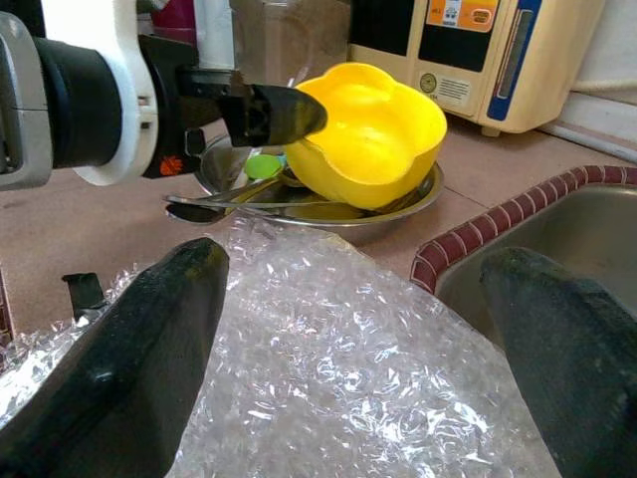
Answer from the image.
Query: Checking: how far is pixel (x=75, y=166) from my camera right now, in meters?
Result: 0.149 meters.
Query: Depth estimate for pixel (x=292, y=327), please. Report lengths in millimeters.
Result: 134 millimeters.
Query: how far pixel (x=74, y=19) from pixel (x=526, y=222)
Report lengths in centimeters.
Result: 29.5 centimeters.
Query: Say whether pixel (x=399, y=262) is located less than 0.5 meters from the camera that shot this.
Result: Yes.
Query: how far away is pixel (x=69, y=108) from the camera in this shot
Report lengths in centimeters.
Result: 13.1 centimeters.
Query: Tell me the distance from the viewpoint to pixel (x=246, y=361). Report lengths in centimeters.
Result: 12.7 centimeters.
